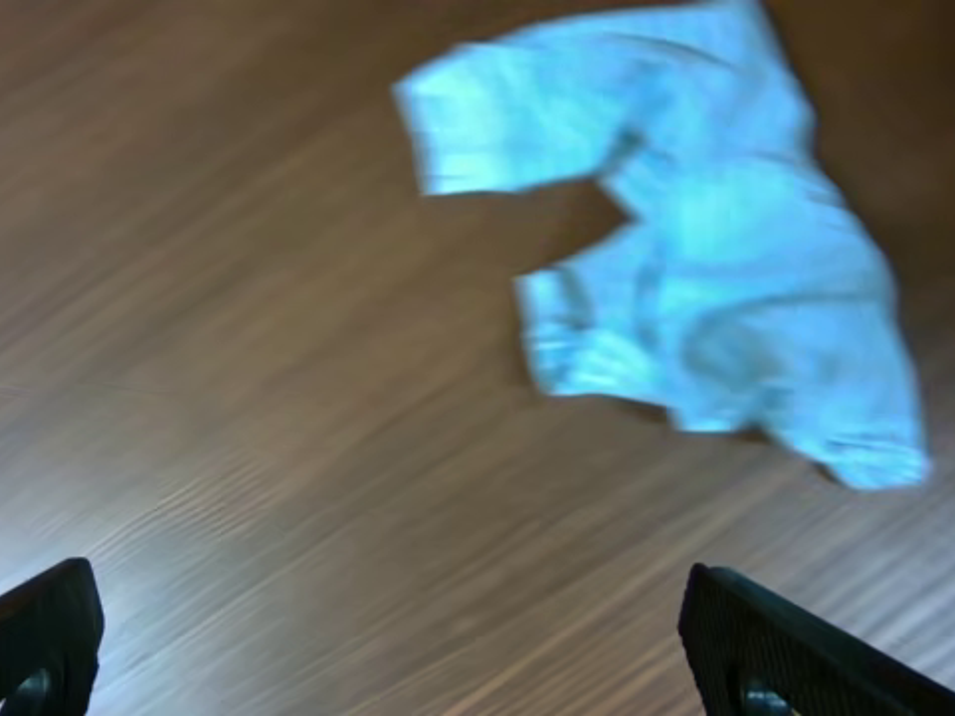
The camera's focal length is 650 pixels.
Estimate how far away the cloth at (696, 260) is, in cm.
26.3
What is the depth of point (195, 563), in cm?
30.4
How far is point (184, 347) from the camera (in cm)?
31.8
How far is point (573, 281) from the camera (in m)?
0.287
